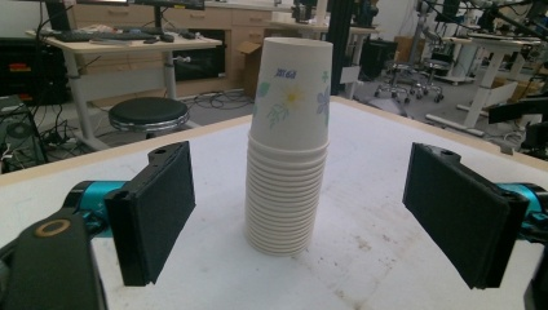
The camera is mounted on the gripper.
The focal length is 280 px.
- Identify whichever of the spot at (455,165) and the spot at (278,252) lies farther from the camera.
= spot at (278,252)
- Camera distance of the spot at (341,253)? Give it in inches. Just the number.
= 11.0
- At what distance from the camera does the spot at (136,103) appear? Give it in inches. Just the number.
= 47.6
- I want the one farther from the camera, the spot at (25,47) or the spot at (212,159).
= spot at (25,47)
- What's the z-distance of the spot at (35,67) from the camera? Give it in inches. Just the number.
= 80.0
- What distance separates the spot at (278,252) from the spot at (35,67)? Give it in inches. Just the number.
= 101.9
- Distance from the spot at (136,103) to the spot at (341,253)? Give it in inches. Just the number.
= 46.7
